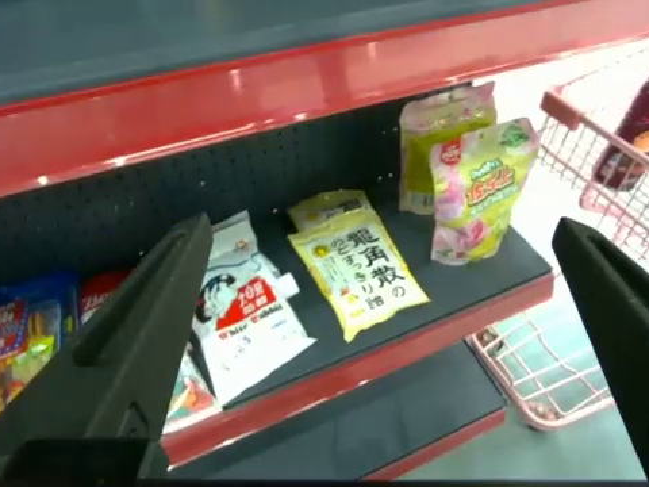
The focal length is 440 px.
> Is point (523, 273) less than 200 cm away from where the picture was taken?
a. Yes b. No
a
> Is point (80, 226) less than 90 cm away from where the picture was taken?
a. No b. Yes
b
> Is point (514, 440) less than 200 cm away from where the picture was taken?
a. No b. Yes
b
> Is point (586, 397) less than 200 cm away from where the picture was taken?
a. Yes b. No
a
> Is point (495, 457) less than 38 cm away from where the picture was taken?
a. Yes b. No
b
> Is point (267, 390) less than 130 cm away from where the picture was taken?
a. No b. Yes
b
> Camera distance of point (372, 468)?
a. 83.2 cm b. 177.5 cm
a
